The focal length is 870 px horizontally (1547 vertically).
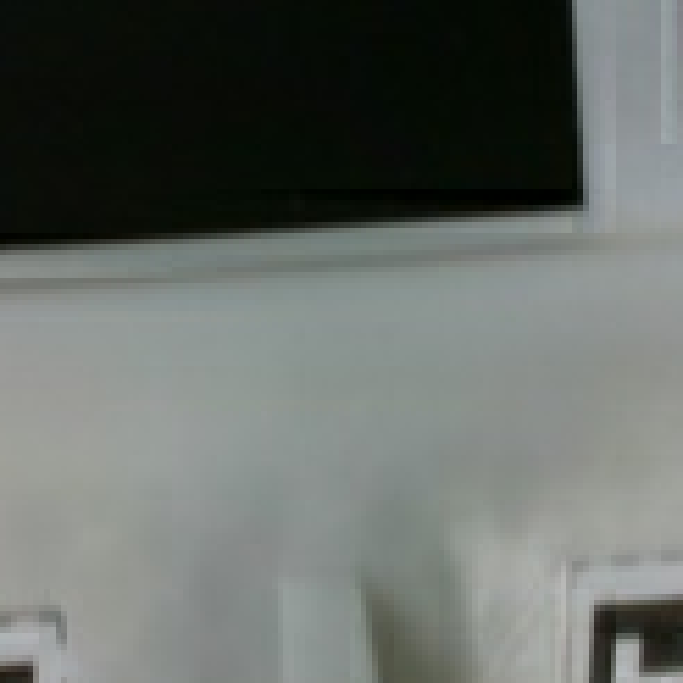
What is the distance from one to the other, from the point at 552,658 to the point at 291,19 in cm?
5.5

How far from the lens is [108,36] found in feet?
0.283

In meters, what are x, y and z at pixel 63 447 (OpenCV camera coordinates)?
(-0.032, 0.007, 0.098)

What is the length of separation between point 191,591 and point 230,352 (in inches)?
0.68

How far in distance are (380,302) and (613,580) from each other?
0.035 meters

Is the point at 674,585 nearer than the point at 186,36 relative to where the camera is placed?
No

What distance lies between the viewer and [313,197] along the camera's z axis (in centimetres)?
9.2

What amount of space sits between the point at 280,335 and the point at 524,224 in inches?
1.08

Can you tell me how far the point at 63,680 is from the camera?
0.102m

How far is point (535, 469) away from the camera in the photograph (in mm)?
106

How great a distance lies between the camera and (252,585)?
0.103 meters

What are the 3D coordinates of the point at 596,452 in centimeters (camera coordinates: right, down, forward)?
(3.0, 0.7, 10.6)

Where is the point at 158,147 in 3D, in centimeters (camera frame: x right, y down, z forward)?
(-1.9, -1.1, 8.9)

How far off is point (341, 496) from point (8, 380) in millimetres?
39

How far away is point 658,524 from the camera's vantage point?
0.356 feet

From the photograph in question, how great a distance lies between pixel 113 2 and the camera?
86 mm

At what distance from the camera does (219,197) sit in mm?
90

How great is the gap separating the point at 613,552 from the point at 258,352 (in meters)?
0.045

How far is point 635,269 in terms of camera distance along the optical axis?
103mm

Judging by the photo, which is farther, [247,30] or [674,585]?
[674,585]

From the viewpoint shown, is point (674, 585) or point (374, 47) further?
point (674, 585)
